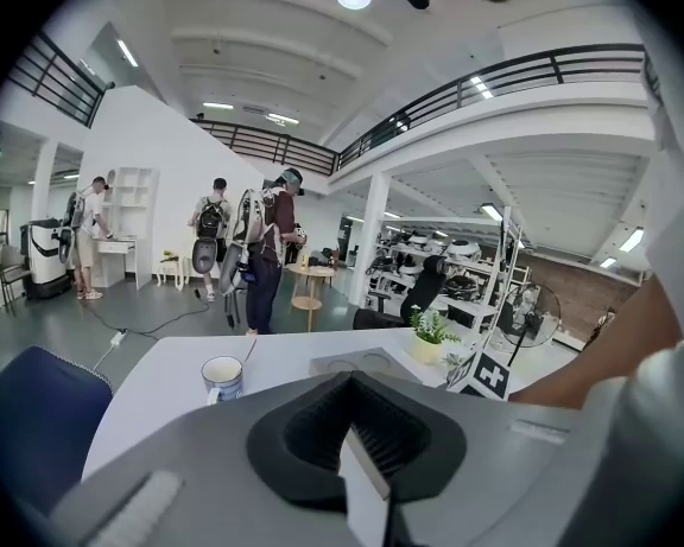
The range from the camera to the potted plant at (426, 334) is 0.59 m.
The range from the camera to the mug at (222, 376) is 0.26 m.
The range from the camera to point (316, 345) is 0.57 m.
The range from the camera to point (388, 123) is 2.94 m.
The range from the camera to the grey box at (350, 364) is 0.43 m.
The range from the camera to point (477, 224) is 1.47 m.
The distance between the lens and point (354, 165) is 3.37 m.
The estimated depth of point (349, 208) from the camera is 6.09 m.
